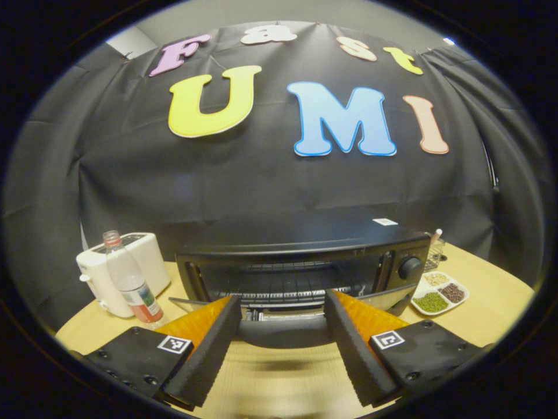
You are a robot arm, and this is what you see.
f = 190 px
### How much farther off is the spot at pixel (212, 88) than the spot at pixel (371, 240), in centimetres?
Roughly 30.2 cm.

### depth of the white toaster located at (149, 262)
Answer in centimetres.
Close to 33.7 cm.

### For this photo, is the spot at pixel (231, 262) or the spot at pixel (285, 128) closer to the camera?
The spot at pixel (231, 262), I think.

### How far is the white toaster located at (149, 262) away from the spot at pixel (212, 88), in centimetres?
Around 64.9 cm.

